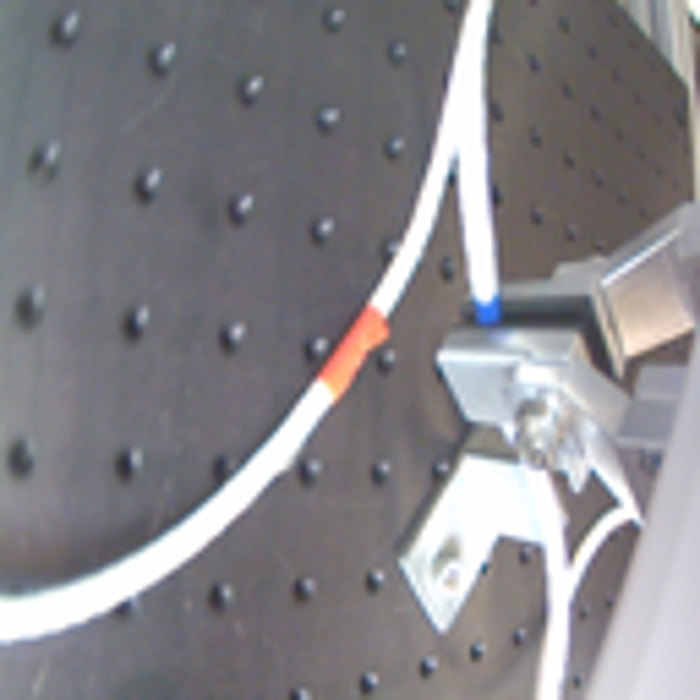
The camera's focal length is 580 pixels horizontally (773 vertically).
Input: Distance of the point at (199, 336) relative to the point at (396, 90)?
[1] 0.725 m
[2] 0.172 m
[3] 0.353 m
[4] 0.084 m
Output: [4]
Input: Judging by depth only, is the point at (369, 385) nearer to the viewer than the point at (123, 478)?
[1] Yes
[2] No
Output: [2]
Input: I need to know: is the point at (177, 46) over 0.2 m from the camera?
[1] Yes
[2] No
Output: [2]
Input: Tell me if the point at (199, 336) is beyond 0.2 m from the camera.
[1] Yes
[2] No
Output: [2]
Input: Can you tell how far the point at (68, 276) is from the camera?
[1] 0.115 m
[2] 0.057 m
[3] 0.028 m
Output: [1]
